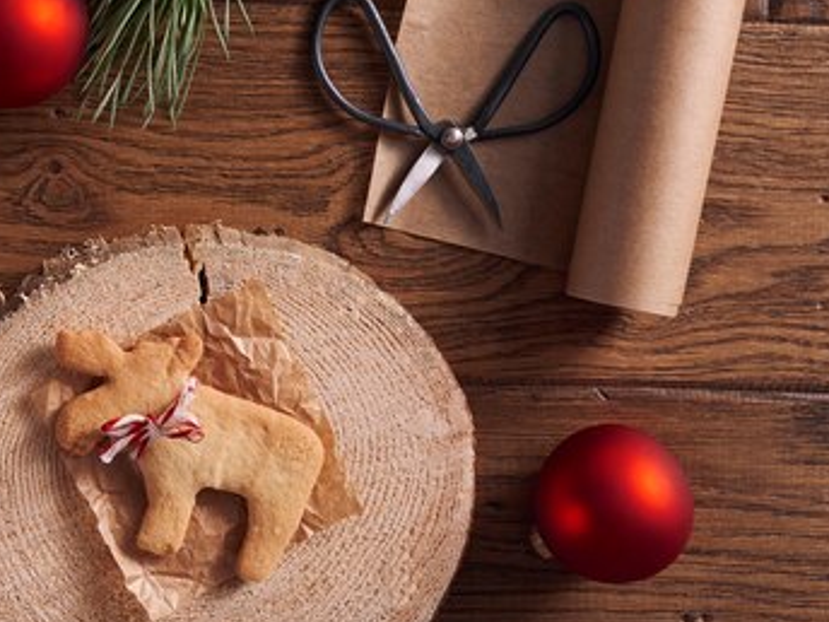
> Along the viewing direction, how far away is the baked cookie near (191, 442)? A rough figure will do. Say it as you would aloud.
Ninety-one centimetres.
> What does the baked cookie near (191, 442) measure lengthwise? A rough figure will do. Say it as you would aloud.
Eleven centimetres.
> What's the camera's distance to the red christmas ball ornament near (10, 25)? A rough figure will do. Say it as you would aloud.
Ninety centimetres.
